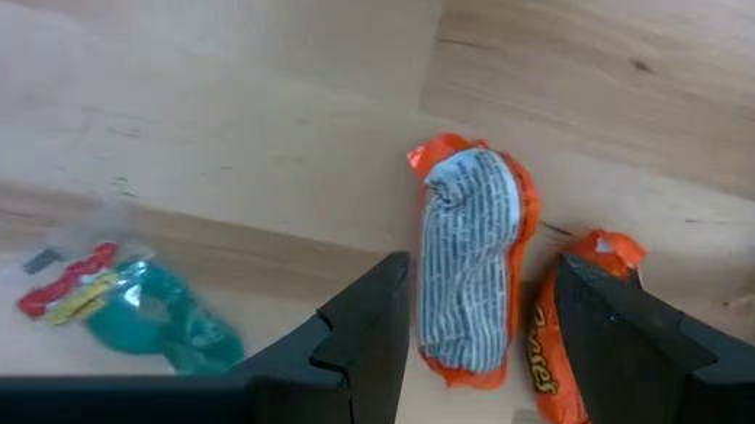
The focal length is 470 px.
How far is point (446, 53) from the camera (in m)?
0.14
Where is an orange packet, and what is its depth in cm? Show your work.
Pixel: (475, 282)
Opposite edges: (471, 141), (484, 388)
Apparent span = √((484 - 471)² + (388 - 141)²) = 247 px
Real span ≈ 7.1 cm
Distance from the camera = focal length × real span / apparent span = 470 × 7.1 / 247 = 13.5 cm
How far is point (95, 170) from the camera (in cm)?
12.5
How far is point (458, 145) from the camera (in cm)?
13.1
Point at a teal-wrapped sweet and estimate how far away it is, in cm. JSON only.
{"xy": [172, 314], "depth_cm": 12.8}
